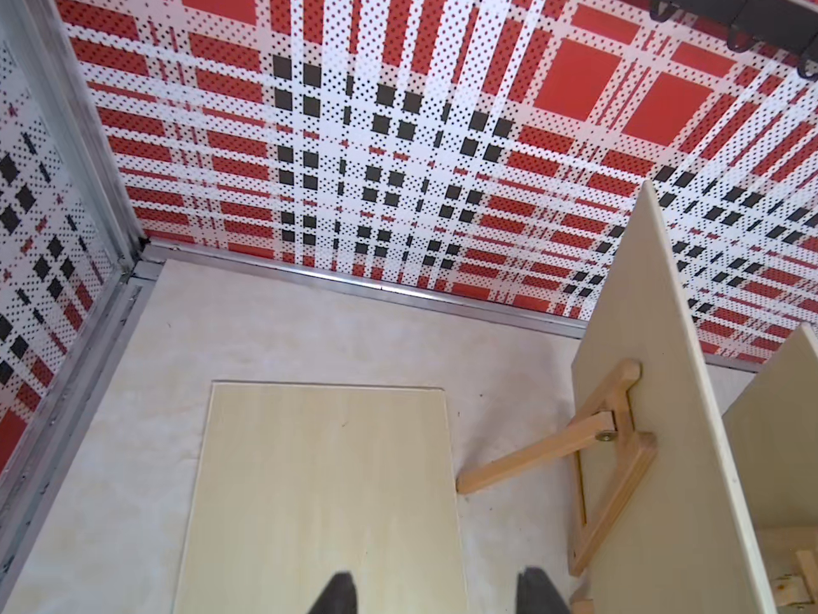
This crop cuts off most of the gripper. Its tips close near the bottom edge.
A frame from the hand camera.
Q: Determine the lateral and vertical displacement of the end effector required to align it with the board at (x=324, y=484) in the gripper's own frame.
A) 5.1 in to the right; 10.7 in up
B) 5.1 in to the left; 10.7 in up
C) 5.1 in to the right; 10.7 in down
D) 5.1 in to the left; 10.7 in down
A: D) 5.1 in to the left; 10.7 in down
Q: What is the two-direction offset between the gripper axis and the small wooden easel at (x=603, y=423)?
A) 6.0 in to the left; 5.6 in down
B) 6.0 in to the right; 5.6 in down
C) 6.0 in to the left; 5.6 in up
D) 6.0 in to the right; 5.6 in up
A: B) 6.0 in to the right; 5.6 in down
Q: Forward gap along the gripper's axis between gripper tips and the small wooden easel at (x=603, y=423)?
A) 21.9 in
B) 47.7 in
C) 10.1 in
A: C) 10.1 in
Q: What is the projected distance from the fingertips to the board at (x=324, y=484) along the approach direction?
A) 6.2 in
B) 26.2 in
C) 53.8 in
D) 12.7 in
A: D) 12.7 in
